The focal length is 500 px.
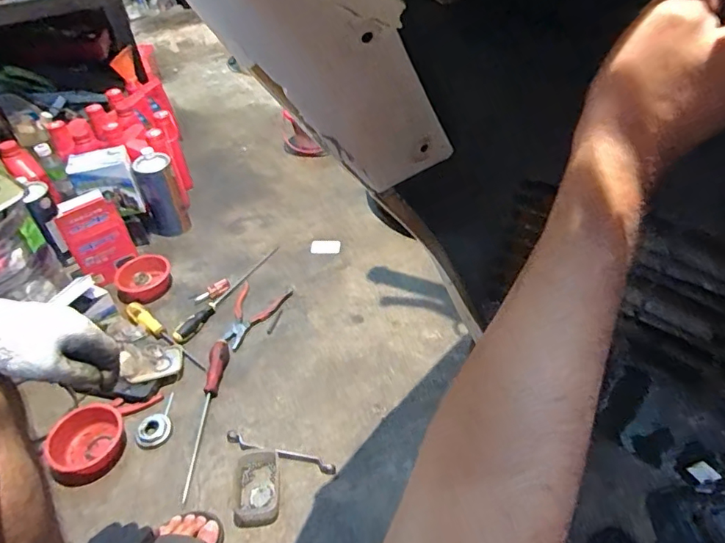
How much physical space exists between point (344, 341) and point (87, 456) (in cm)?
50.3

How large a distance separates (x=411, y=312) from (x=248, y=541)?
541mm

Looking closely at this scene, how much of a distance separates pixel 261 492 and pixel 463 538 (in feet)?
2.141

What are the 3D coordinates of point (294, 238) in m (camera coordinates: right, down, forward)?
(-0.174, -0.084, 1.285)

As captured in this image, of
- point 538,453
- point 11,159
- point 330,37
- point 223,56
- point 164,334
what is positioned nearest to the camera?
point 538,453

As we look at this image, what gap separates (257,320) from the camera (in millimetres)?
1080

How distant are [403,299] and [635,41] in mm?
909

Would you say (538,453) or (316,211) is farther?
(316,211)

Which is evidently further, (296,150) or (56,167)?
(296,150)

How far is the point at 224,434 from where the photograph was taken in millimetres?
890

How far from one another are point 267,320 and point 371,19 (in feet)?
2.685

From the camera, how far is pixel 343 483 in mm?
807

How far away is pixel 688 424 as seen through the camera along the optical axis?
50.4 centimetres

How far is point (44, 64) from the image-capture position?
1794 mm

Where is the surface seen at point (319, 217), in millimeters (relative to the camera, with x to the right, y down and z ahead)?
(-115, -146, 1353)

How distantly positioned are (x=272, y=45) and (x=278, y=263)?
0.939 m

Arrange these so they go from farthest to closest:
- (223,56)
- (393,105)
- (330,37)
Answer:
(223,56), (393,105), (330,37)

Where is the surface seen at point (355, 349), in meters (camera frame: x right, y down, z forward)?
(-0.014, 0.160, 1.020)

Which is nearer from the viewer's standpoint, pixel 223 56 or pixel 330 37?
pixel 330 37

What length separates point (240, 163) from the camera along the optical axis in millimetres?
1655

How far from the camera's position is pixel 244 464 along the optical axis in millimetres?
836

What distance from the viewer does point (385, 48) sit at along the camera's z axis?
1.277ft

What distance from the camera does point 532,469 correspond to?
228 millimetres
